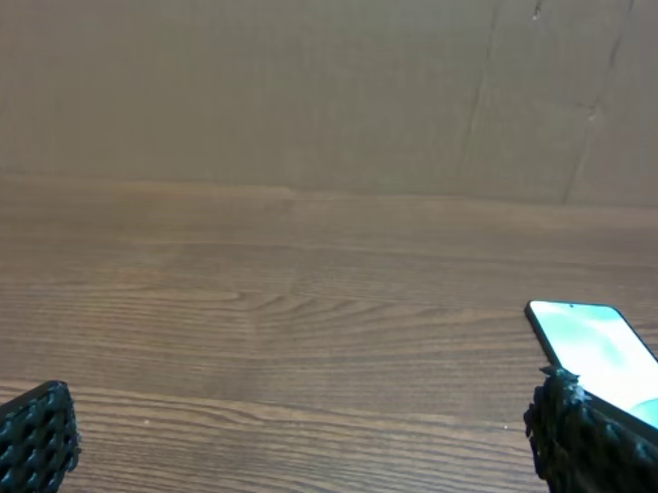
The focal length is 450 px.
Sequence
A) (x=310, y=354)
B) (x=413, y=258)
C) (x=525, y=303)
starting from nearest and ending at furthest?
(x=310, y=354) → (x=525, y=303) → (x=413, y=258)

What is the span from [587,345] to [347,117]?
369mm

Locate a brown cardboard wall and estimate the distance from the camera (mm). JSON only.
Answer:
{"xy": [289, 82], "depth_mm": 555}

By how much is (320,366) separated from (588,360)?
20.0cm

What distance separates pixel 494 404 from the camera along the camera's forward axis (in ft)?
1.030

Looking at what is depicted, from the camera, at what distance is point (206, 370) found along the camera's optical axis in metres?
0.319

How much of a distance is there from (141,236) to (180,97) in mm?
200

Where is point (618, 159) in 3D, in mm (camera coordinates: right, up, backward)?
(369, 111, -599)

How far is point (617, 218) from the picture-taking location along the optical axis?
23.18 inches

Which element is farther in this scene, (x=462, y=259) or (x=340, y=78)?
(x=340, y=78)

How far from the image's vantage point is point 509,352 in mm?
361

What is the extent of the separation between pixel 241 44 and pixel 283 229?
0.763 feet

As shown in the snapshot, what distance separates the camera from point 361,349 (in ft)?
1.151

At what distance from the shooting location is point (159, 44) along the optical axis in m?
0.532

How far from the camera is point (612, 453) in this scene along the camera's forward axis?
7.0cm

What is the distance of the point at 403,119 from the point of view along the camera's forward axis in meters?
0.577

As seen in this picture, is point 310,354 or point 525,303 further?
point 525,303

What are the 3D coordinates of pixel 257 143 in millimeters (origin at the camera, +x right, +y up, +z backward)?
(-97, 139, -592)
